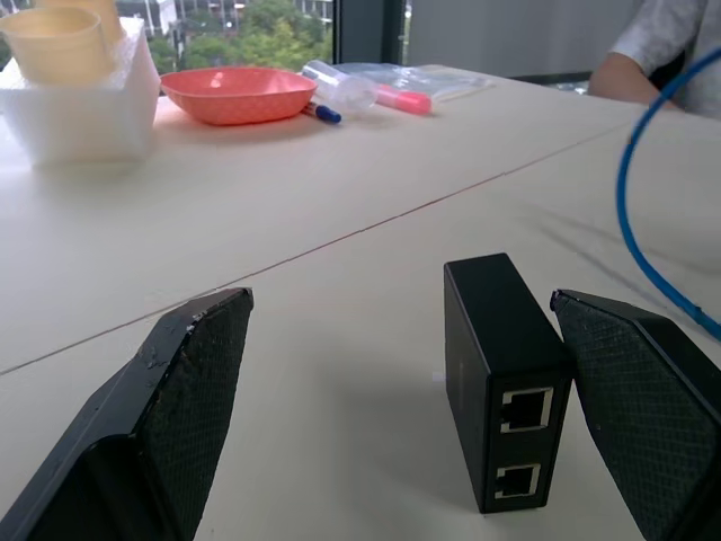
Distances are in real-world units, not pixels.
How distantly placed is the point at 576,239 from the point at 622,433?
0.711 feet

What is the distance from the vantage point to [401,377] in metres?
0.166

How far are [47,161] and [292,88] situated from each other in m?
0.252

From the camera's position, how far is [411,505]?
5.00 inches

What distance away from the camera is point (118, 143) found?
0.354 metres

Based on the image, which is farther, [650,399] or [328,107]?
[328,107]

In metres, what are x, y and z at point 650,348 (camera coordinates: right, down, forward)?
(0.044, 0.012, 0.067)

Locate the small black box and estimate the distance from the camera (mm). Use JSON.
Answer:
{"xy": [497, 378], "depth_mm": 96}

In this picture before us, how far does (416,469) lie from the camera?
13.6 cm

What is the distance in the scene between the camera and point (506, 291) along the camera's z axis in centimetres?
12.1

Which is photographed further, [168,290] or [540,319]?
[168,290]

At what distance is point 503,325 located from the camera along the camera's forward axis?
0.110 m

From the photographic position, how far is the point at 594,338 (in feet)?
0.276

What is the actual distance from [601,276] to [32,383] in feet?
0.857

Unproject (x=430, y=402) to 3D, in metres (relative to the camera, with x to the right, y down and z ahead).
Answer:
(0.025, 0.046, 0.157)

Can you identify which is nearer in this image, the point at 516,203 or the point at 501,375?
the point at 501,375

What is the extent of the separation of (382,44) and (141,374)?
782 mm

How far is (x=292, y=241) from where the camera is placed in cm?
25.6
